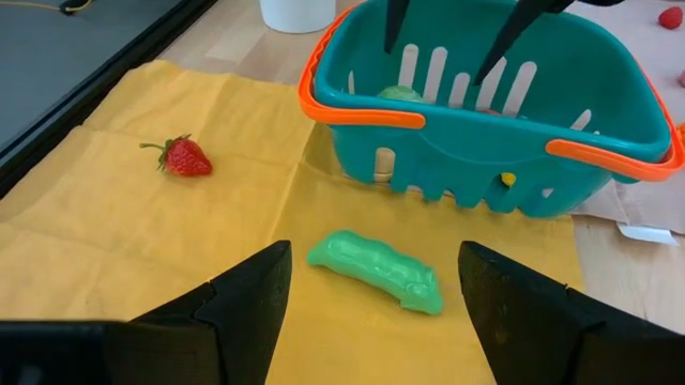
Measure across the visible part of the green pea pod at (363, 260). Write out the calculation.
True size: about 8.3 cm
Edges: (320, 241), (443, 297)
Size in pixels = sqrt((443 - 320)^2 + (297 - 241)^2) = 135 px
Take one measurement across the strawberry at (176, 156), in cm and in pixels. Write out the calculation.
True size: about 2.9 cm
Edges: (173, 139), (180, 176)
Size in pixels = sqrt((180 - 173)^2 + (176 - 139)^2) = 38 px
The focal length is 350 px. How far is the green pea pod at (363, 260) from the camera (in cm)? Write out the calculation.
Distance = focal length * true size / size in pixels = 350 * 8.3 / 135 = 21.5 cm
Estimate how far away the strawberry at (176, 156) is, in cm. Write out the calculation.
Distance = focal length * true size / size in pixels = 350 * 2.9 / 38 = 26.7 cm
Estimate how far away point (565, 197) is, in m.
0.221
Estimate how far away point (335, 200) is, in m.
0.267
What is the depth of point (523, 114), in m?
0.324
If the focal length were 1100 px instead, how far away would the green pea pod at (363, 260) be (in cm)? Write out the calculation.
Distance = focal length * true size / size in pixels = 1100 * 8.3 / 135 = 67.6 cm
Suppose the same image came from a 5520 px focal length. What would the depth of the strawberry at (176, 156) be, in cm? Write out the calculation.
Distance = focal length * true size / size in pixels = 5520 * 2.9 / 38 = 421.3 cm
